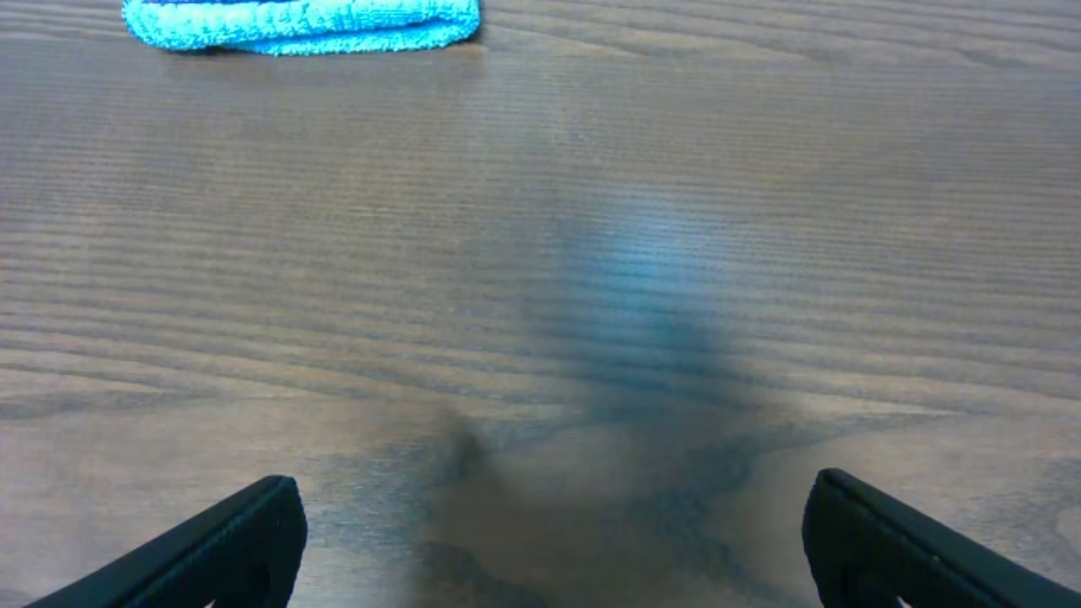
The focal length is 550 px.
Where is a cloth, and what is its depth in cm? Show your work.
Position in the image: (272, 26)
Edge pixels: (129, 27), (477, 27)
Size in the image = 477 - 129 = 348 px
Actual size ~ 15.9 cm
Depth = focal length * actual size / size in the image = 550 * 15.9 / 348 = 25.1 cm
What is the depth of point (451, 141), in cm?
24.1
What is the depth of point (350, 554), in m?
0.162
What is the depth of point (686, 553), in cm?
16.3
